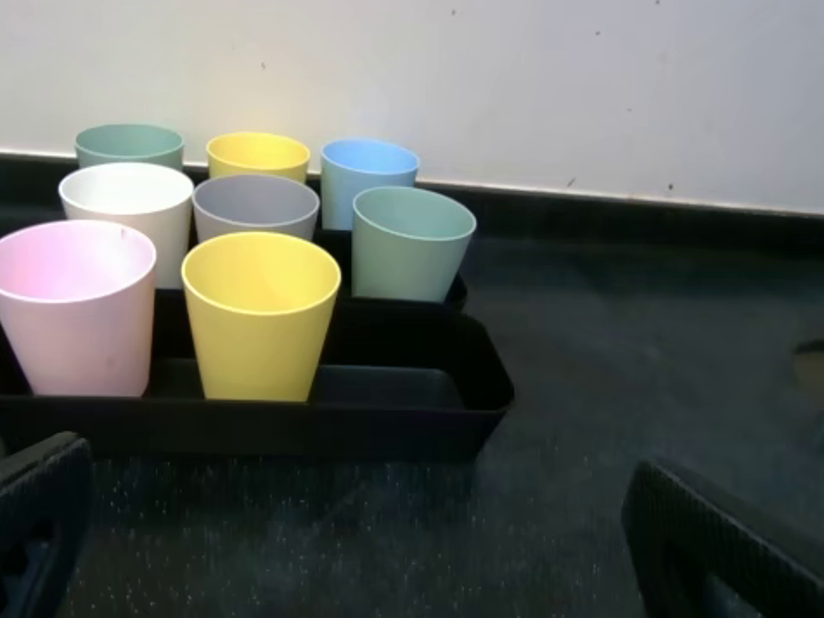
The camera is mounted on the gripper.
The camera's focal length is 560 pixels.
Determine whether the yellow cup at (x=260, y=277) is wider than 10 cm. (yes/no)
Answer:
No
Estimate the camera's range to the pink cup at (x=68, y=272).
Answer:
0.30 m
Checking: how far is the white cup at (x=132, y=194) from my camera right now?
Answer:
0.36 m
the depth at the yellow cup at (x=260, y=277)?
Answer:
0.30 m
